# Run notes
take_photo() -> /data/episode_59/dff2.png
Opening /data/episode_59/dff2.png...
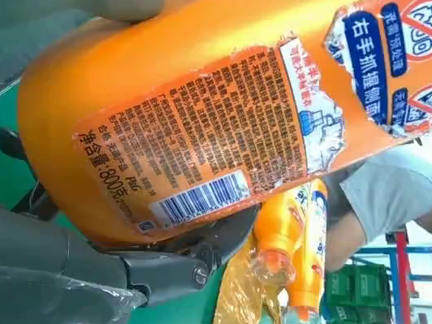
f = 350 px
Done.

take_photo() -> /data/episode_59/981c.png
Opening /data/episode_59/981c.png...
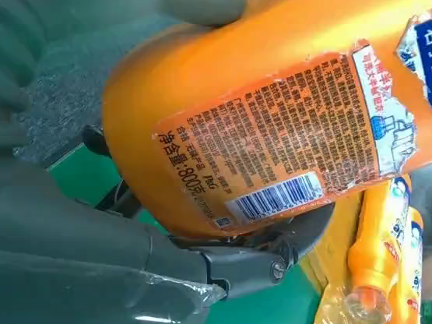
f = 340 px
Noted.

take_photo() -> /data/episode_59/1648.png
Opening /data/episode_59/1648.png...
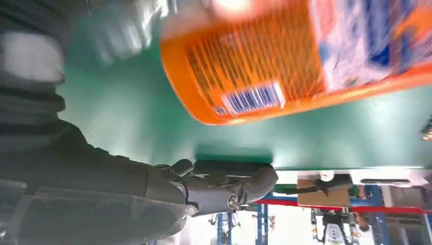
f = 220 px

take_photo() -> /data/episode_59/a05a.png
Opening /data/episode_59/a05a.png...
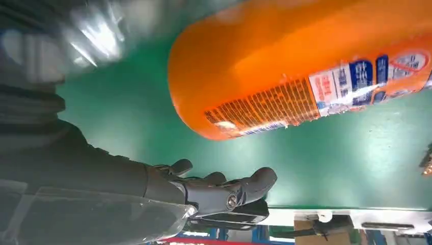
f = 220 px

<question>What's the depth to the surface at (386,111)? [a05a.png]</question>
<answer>approx. 23.6 centimeters</answer>
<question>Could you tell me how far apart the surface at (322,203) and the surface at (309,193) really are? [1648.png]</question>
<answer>approx. 6.8 centimeters</answer>
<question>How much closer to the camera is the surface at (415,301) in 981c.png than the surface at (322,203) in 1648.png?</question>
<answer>52.0 centimeters</answer>
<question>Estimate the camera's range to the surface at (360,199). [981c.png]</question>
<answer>approx. 56.9 centimeters</answer>
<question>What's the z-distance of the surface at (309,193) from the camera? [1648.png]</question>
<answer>approx. 107.4 centimeters</answer>
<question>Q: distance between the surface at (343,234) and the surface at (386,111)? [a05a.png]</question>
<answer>approx. 92.2 centimeters</answer>
